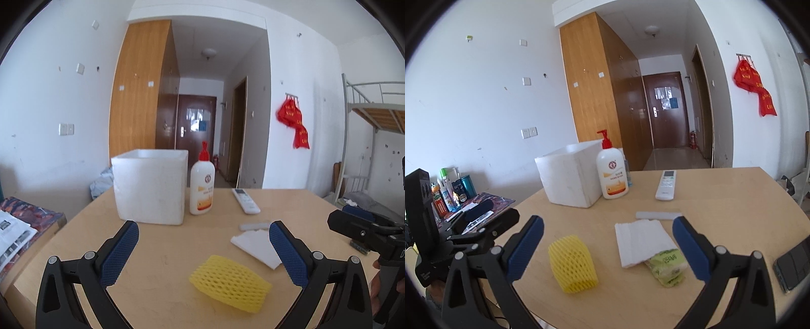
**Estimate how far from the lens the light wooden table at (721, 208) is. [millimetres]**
291 mm

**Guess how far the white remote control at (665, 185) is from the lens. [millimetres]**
424 mm

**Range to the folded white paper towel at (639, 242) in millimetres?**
249 mm

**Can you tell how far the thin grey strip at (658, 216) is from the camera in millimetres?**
324 mm

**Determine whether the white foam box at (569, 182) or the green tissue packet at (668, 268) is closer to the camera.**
The green tissue packet

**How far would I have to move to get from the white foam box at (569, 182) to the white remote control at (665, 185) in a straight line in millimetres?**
271 mm

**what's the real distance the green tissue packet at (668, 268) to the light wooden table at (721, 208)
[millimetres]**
229 mm

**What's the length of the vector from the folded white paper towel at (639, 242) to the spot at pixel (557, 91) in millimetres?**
1846 mm

